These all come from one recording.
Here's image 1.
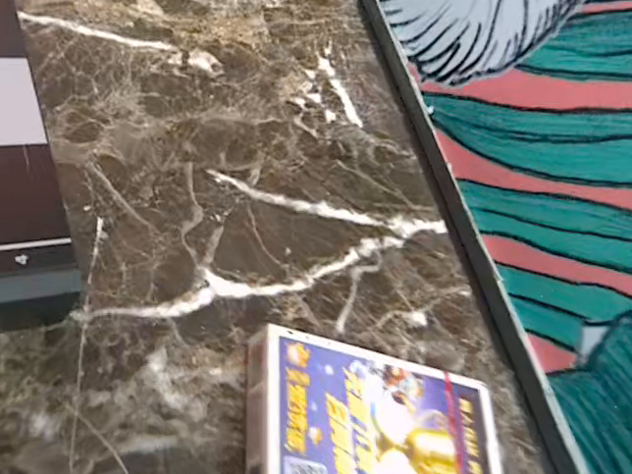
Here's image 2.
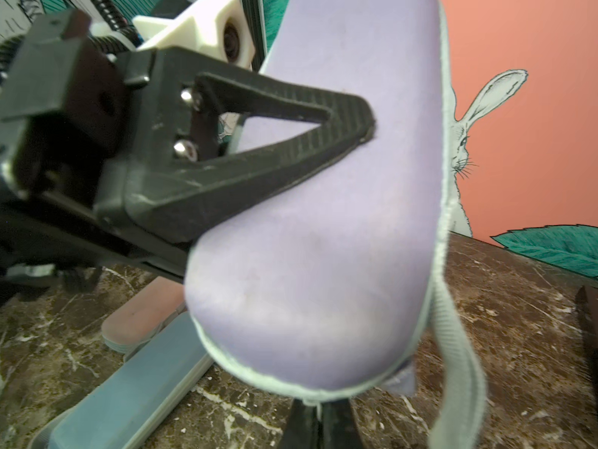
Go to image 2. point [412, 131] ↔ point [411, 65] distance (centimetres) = 3
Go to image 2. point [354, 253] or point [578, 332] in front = point [354, 253]
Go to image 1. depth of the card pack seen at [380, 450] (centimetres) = 23
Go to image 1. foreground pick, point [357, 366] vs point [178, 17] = point [357, 366]
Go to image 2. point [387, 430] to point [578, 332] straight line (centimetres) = 31
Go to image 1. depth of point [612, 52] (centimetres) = 37
